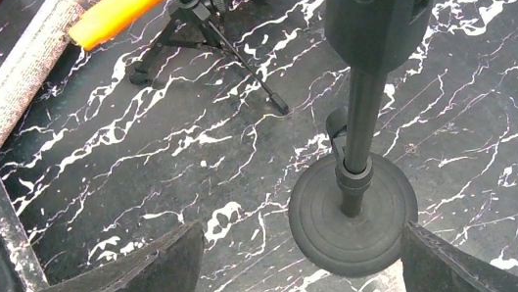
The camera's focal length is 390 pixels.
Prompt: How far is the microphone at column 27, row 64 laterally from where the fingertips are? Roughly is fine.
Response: Approximately 30 cm left.

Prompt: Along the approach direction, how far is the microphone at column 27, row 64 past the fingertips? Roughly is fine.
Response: About 28 cm.

